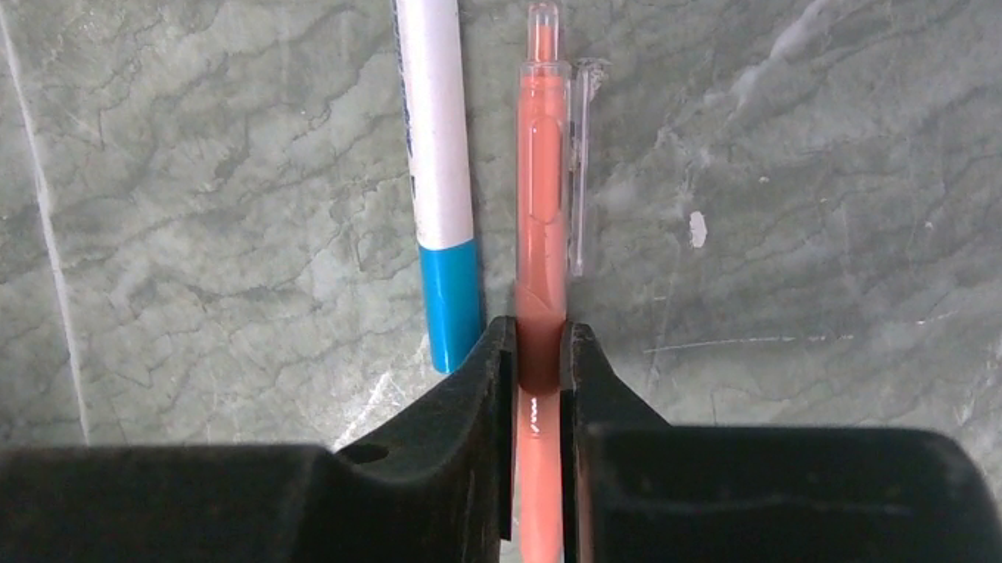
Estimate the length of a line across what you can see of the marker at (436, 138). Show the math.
Physical size: about 1.2 cm
Endpoints: (407, 141), (466, 135)
Size in pixels = sqrt((466 - 407)^2 + (141 - 135)^2) = 59 px
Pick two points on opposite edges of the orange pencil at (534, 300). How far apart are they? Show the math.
Physical size: about 1.1 cm
Endpoints: (516, 300), (564, 301)
Size in pixels = sqrt((564 - 516)^2 + (301 - 300)^2) = 48 px
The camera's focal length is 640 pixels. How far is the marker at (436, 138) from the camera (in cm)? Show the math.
Distance = focal length * physical size / size in pixels = 640 * 1.2 / 59 = 13.0 cm
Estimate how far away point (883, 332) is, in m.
0.147
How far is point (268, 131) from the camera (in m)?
0.142
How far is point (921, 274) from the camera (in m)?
0.142
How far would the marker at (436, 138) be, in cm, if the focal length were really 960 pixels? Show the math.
Distance = focal length * physical size / size in pixels = 960 * 1.2 / 59 = 19.5 cm
